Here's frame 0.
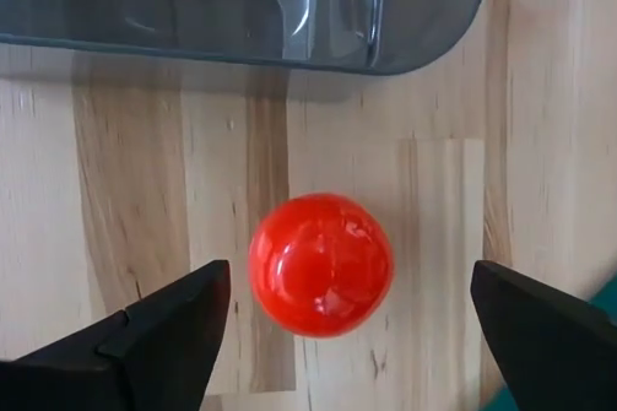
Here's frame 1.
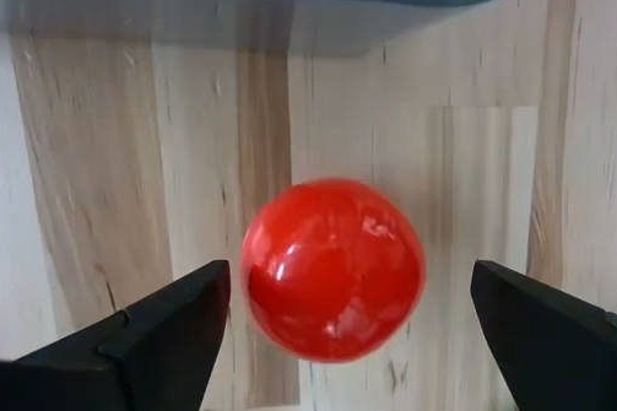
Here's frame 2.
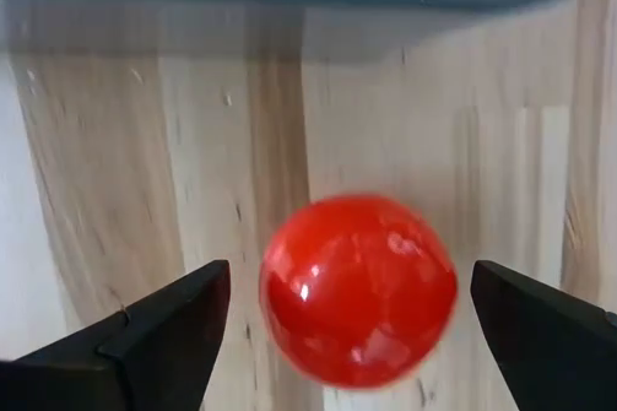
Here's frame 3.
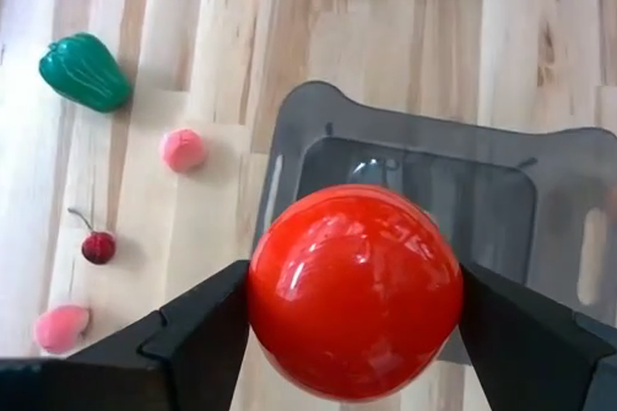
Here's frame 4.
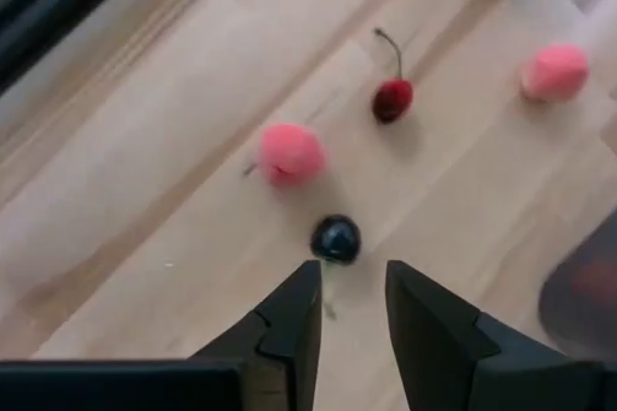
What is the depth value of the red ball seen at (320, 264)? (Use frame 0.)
Estimated at 13.9 cm.
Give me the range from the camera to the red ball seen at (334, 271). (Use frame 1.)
Estimated at 10.4 cm.
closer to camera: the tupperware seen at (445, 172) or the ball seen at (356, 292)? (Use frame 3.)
The ball is closer to the camera.
